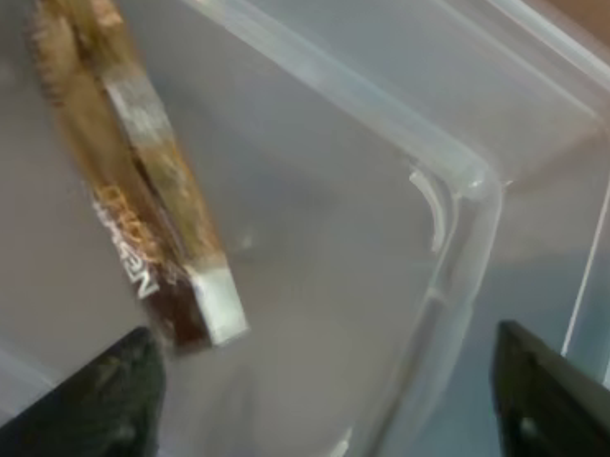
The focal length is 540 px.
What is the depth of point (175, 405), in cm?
19.8
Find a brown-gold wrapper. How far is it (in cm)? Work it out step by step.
Location: (112, 122)
Edge pixels: (83, 172), (171, 131)
Apparent size = sqrt((171 - 83)^2 + (172 - 131)^2) = 97 px
Physical size ≈ 3.7 cm
Distance = focal length * physical size / apparent size = 540 * 3.7 / 97 = 20.6 cm
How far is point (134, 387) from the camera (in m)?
0.081
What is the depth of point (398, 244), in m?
0.251
